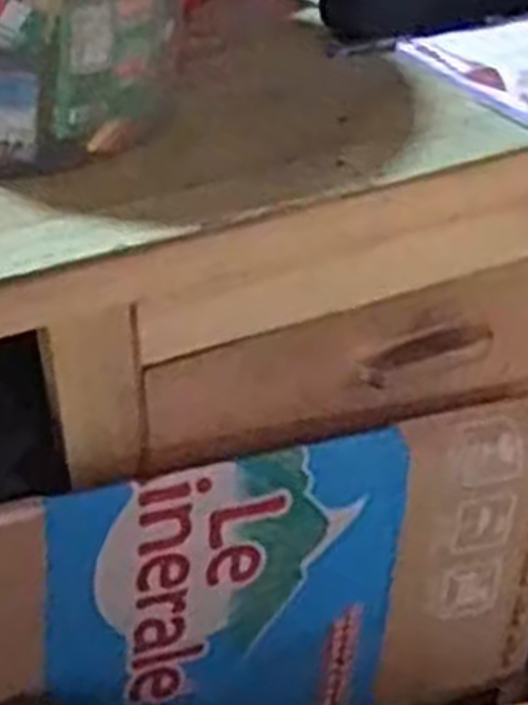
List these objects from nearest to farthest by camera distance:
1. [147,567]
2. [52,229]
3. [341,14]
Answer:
[52,229] → [147,567] → [341,14]

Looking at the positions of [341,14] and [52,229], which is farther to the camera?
[341,14]

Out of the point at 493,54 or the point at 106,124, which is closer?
the point at 106,124

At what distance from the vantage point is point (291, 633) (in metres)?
0.85

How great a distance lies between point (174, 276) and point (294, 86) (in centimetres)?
20.2

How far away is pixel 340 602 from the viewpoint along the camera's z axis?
0.86 meters

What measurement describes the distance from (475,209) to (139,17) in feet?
0.80

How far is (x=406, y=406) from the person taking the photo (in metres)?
0.85

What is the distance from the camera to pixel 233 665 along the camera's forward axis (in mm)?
843

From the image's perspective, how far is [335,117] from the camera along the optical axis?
813 mm

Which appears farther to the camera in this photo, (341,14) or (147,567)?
(341,14)

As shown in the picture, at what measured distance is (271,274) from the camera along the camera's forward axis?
0.74 metres

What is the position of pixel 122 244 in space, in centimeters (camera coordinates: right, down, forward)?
(-8.1, -6.2, 68.7)

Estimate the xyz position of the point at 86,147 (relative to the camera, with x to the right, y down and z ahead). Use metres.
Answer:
(-0.109, -0.126, 0.736)

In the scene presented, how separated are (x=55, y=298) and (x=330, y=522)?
0.838 feet

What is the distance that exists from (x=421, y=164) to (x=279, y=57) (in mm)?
169

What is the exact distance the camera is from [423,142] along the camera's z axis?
76.5cm

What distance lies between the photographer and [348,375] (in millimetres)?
819

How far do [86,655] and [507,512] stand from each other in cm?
31.8

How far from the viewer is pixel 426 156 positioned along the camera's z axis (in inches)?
29.55

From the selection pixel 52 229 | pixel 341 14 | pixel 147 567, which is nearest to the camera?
pixel 52 229

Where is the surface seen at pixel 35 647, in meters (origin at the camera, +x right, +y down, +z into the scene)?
(-0.147, 0.190, 0.776)

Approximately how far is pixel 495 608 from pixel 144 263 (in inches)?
16.57
